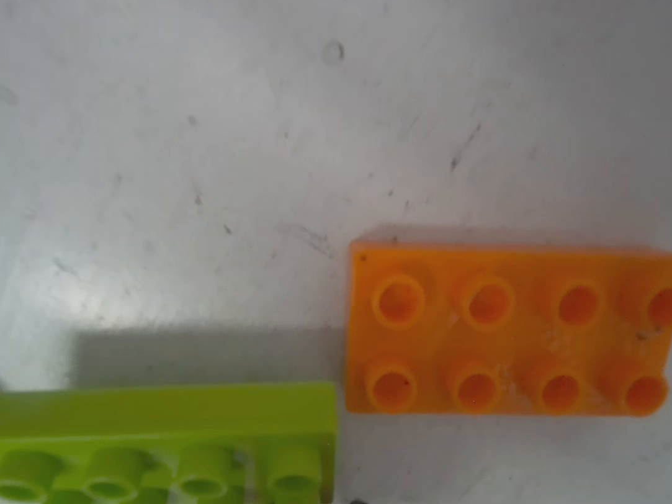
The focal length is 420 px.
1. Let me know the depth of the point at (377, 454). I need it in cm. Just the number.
9.4
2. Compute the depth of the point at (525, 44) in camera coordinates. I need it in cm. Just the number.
8.2
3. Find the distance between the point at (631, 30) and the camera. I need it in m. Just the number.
0.085
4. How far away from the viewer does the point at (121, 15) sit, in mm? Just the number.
68
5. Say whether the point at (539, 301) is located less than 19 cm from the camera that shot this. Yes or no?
yes
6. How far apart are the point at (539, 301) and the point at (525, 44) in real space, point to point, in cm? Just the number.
4.3
